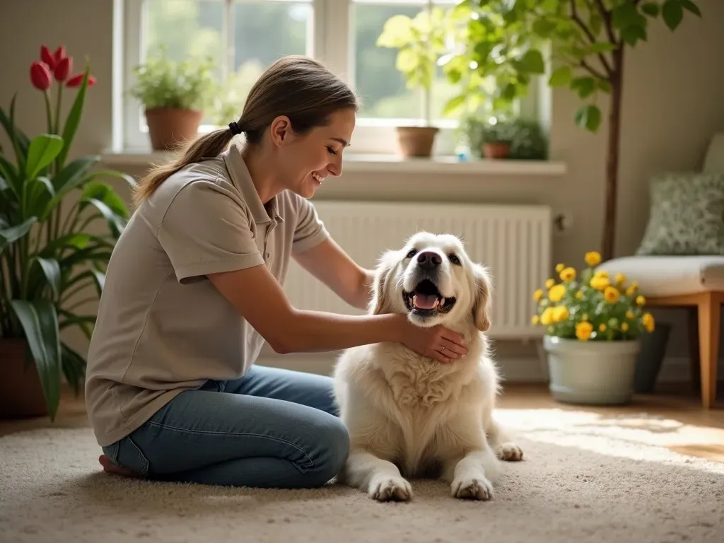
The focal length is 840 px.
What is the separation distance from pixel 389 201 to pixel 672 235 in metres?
1.25

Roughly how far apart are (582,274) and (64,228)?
2203 millimetres

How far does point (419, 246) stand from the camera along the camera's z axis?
2.03m

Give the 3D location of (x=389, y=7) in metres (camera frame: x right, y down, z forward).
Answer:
(0.14, -1.29, 4.12)

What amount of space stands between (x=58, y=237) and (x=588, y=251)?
7.93 feet

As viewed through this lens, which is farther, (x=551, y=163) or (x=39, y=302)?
(x=551, y=163)

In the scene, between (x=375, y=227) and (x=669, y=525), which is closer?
(x=669, y=525)

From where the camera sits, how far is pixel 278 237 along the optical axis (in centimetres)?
218

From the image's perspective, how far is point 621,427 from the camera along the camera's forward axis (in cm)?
280

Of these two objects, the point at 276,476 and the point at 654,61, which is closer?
the point at 276,476

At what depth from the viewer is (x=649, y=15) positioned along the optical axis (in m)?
3.81

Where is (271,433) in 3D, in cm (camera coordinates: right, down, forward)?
(-20, 35, 184)

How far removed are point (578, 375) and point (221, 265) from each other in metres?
1.97

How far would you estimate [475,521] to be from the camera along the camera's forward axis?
1.59 meters

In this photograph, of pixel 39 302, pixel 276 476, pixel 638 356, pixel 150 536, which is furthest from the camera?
pixel 638 356

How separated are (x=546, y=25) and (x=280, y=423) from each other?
97.7 inches

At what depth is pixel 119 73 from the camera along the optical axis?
12.9 ft

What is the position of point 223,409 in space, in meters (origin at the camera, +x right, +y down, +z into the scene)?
(-0.30, 0.30, 1.86)

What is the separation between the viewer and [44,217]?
288cm

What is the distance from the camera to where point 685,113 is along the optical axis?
408 cm

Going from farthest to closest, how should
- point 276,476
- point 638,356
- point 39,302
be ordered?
point 638,356 > point 39,302 > point 276,476

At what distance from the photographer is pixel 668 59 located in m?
4.05

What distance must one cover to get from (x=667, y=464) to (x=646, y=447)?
0.26m
